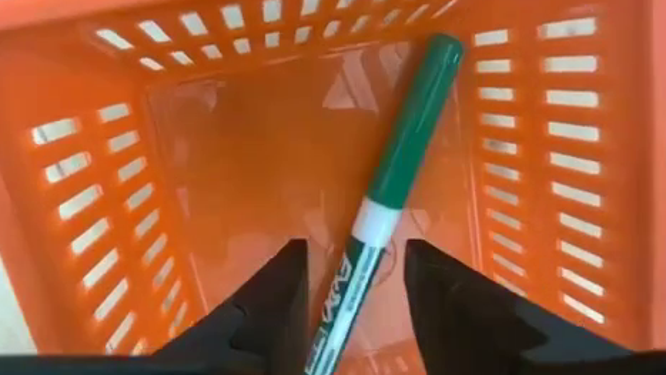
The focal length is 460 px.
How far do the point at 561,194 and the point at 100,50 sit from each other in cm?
10.1

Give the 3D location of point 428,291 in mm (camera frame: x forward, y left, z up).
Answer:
(89, -18, -20)

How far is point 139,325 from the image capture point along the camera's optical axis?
0.105 m

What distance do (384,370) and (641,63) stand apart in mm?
114

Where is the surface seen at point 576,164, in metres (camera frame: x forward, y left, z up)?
(0.102, -0.052, 0.005)

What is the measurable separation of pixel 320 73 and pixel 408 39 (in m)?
0.026

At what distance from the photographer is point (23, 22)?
2.45 inches

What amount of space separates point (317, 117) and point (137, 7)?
6.8cm

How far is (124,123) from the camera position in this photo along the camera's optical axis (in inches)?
4.26

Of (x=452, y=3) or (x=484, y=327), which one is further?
(x=452, y=3)

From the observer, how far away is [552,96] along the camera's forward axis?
10.3 centimetres

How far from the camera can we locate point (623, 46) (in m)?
0.083

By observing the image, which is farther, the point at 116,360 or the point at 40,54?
the point at 40,54

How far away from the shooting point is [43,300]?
7.3 cm

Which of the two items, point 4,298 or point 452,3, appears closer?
point 452,3

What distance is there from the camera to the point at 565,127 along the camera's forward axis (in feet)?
0.335

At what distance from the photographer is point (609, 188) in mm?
95

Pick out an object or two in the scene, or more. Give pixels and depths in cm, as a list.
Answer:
- orange basket (42, 180): 7.6 cm
- green marker (385, 207): 12.8 cm
